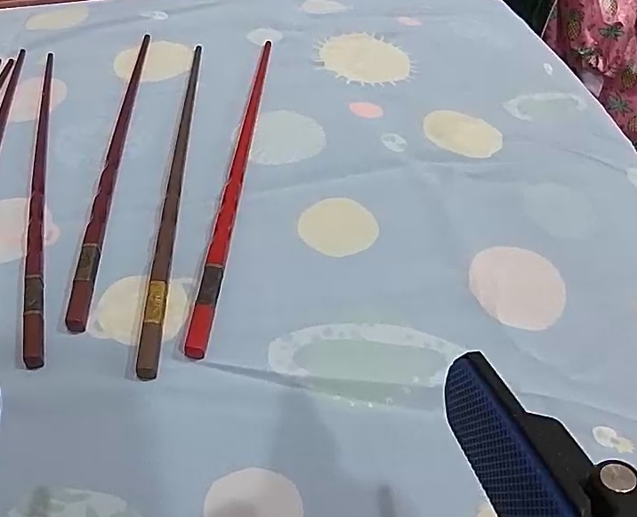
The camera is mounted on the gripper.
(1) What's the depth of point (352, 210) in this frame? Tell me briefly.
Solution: Around 9.9 inches.
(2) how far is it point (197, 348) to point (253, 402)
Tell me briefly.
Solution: approx 1.1 inches
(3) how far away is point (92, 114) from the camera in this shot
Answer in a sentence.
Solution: I'd say 11.1 inches.
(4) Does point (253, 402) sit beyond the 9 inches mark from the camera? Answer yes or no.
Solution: no
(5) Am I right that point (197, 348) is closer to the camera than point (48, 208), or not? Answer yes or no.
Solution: yes
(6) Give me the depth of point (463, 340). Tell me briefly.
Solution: Looks like 8.2 inches.
